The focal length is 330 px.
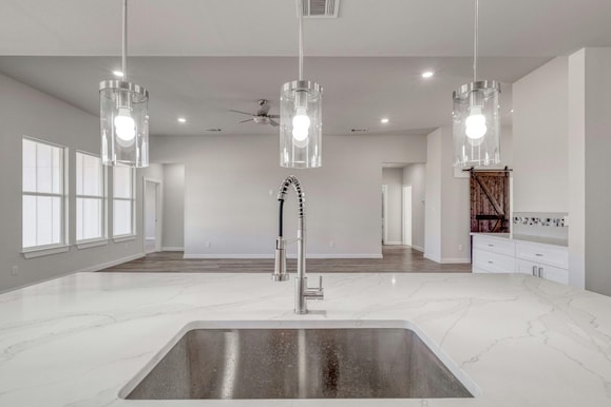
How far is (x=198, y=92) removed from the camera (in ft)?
15.5

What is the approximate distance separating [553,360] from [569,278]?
2.74m

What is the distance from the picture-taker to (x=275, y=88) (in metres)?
4.51

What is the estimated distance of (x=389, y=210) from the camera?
1032 centimetres

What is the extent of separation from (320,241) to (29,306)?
6.32 metres

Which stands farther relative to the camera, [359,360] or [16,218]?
[16,218]

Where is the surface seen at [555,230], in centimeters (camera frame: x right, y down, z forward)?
(270, 29, 362)

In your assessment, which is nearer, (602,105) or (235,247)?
(602,105)

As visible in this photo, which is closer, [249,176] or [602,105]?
[602,105]

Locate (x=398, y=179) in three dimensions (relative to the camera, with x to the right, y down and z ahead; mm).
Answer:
(2884, -735, 10386)

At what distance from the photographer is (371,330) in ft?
3.66

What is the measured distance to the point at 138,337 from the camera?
95cm

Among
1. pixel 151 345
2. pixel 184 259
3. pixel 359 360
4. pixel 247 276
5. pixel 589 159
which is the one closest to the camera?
pixel 151 345

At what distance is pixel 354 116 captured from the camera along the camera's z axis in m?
5.88

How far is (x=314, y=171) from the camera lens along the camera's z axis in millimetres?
7351

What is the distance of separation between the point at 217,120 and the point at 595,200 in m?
5.51

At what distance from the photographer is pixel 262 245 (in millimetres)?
7386

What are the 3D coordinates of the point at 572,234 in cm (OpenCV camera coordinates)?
(234, 27, 294)

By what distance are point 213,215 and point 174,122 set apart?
2.14 meters

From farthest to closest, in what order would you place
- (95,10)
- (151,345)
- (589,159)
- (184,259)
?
(184,259)
(589,159)
(95,10)
(151,345)

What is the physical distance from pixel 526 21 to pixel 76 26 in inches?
123

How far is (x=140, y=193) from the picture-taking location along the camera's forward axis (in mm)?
7508

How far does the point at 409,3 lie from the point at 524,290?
1.78 meters
